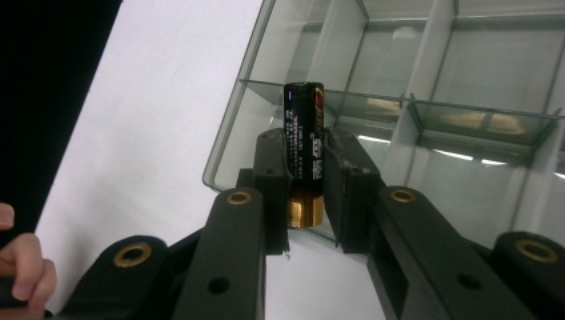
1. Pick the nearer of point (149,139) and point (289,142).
Point (289,142), by the look of it.
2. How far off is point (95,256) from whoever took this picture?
28.1 centimetres from the camera.
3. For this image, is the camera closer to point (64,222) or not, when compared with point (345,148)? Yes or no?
no
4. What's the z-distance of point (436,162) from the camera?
14.3 centimetres or so.
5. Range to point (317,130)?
Around 9.1 centimetres.
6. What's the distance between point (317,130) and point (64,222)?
About 36.3 centimetres, straight-line.
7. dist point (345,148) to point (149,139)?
24.0 centimetres or so.
